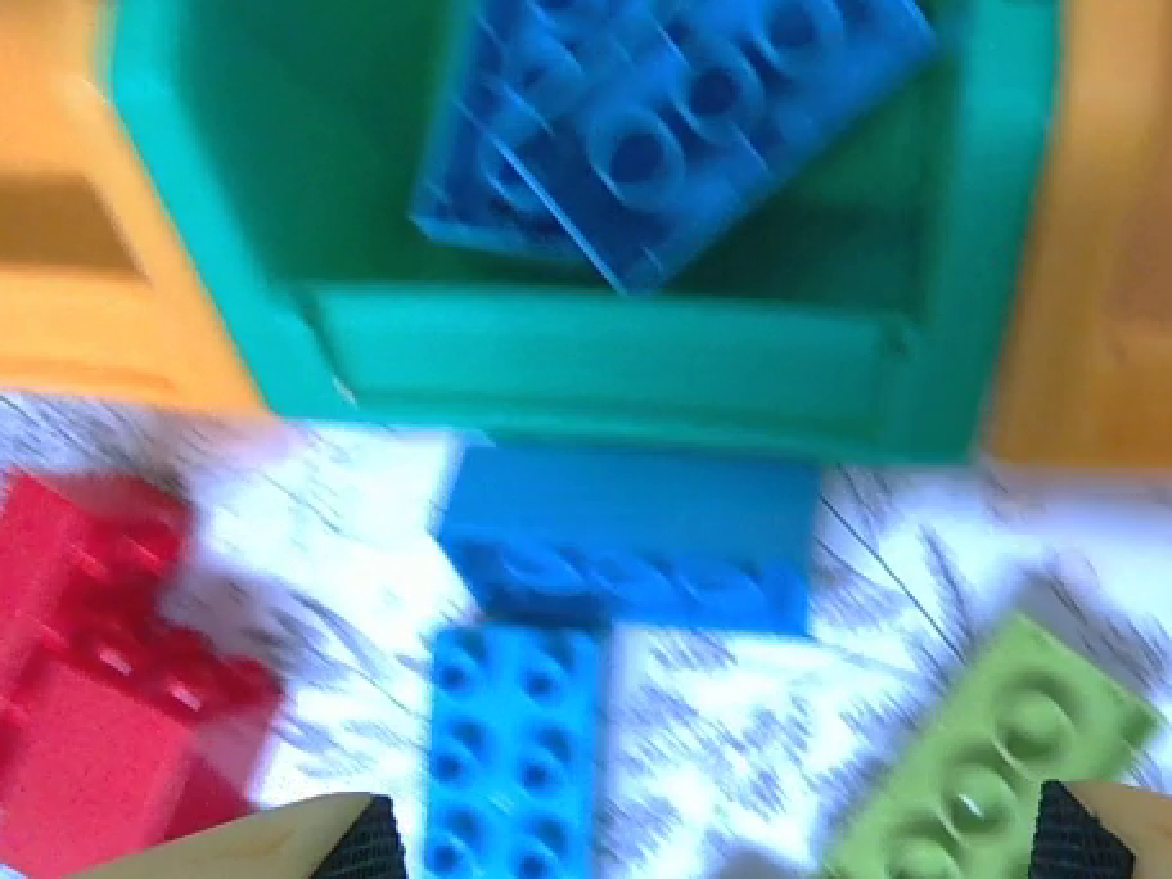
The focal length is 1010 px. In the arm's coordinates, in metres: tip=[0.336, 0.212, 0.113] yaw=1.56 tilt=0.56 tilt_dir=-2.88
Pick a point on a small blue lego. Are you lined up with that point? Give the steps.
Small blue lego: pixel (777, 47)
Spot straight below the gripper: (798, 688)
Gap right in the picture ≈ 0.003 m
Gap up in the picture ≈ 0.104 m
Picture right, in the arm's axes = (cos(yaw), sin(yaw)) = (cos(1.56), sin(1.56)) = (0.011, 1.000)
Picture up, in the arm's axes = (-sin(yaw), cos(yaw)) = (-1.000, 0.011)
Move = gap right × picture right + gap up × picture up = 0.003 × (0.011, 1.000) + 0.104 × (-1.000, 0.011) = (-0.104, 0.004) m
New position = tip + move = (0.336, 0.212) + (-0.104, 0.004) = (0.232, 0.216) m
Length of the move = √((-0.104)² + 0.004²) = 0.104 m
Lined up (within 0.02 m)? 0.104 ≥ 0.02, so no
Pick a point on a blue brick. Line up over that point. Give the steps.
Blue brick: pixel (512, 690)
Spot straight below the gripper: (798, 688)
Gap right in the picture ≈ -0.050 m
Gap up in the picture ≈ 0.002 m
Picture right, in the arm's axes = (cos(yaw), sin(yaw)) = (cos(1.56), sin(1.56)) = (0.011, 1.000)
Picture up, in the arm's axes = (-sin(yaw), cos(yaw)) = (-1.000, 0.011)
Move = gap right × picture right + gap up × picture up = -0.050 × (0.011, 1.000) + 0.002 × (-1.000, 0.011) = (-0.003, -0.050) m
New position = tip + move = (0.336, 0.212) + (-0.003, -0.050) = (0.333, 0.162) m
Length of the move = √((-0.003)² + (-0.050)²) = 0.050 m
Lined up to begin with (within 0.02 m)? 0.050 ≥ 0.02, so no
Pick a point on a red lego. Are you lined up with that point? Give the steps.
Red lego: pixel (57, 708)
Spot straight below the gripper: (798, 688)
Gap right in the picture ≈ -0.132 m
Gap up in the picture ≈ 0.000 m
Picture right, in the arm's axes = (cos(yaw), sin(yaw)) = (cos(1.56), sin(1.56)) = (0.011, 1.000)
Picture up, in the arm's axes = (-sin(yaw), cos(yaw)) = (-1.000, 0.011)
Move = gap right × picture right + gap up × picture up = -0.132 × (0.011, 1.000) + 0.000 × (-1.000, 0.011) = (-0.001, -0.132) m
New position = tip + move = (0.336, 0.212) + (-0.001, -0.132) = (0.335, 0.080) m
Length of the move = √((-0.001)² + (-0.132)²) = 0.132 m
Lined up (within 0.02 m)? 0.132 ≥ 0.02, so no
